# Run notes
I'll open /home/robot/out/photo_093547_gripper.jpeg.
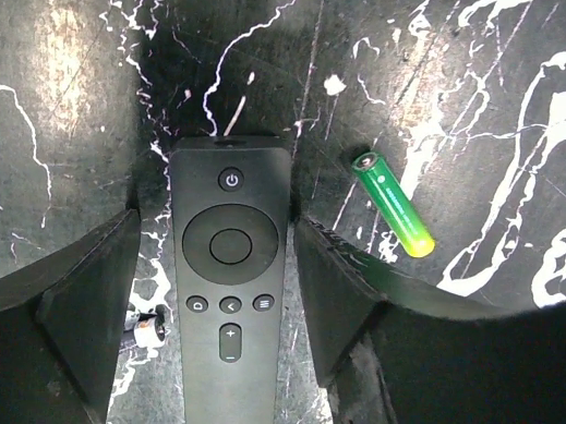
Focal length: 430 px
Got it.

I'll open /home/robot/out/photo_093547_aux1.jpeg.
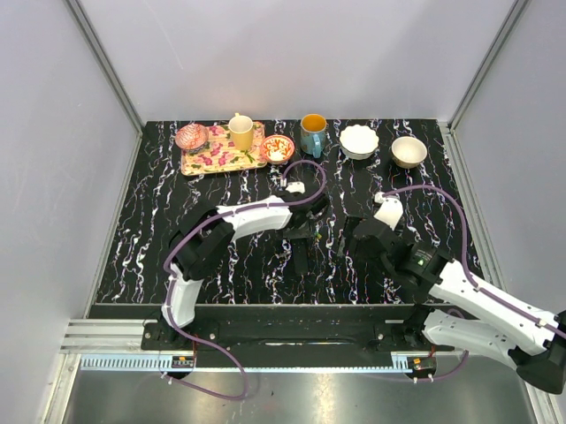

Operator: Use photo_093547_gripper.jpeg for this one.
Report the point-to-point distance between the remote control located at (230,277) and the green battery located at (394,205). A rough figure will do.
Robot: 60 mm
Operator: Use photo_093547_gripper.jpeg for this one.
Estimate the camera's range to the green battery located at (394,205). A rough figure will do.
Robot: 142 mm
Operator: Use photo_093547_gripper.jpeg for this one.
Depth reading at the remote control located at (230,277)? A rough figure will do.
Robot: 146 mm
